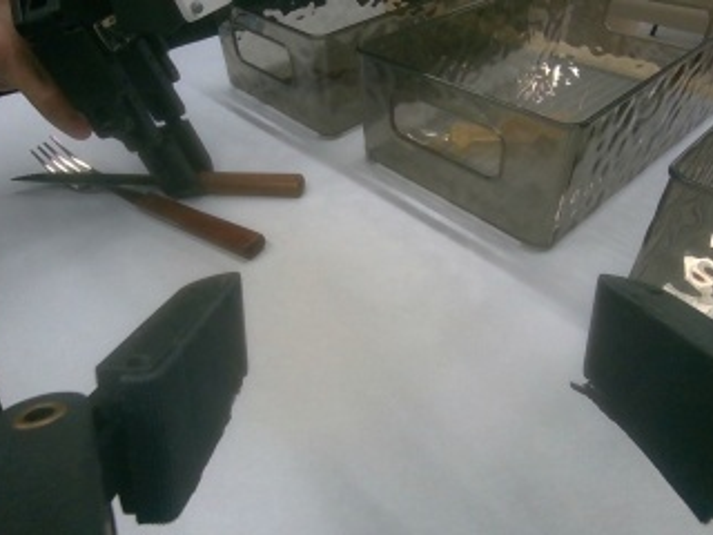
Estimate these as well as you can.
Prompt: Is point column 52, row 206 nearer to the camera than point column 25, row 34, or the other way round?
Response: point column 25, row 34

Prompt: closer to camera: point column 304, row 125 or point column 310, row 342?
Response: point column 310, row 342

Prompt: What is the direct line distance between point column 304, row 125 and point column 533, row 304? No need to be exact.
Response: 236 mm

